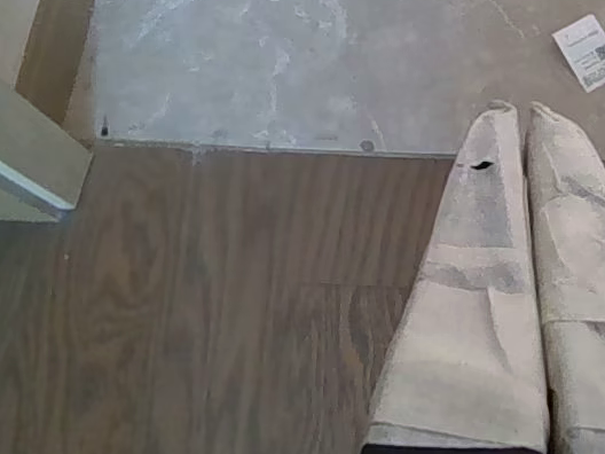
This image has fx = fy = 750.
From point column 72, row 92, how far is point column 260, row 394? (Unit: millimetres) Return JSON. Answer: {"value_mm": 375}
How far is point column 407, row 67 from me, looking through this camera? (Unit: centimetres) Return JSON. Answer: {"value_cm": 76.5}
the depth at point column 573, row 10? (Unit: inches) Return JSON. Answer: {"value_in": 29.4}
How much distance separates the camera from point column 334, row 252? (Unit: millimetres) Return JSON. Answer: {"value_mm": 719}
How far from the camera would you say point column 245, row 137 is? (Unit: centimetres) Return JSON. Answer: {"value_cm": 77.3}
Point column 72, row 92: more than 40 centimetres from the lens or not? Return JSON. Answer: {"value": true}
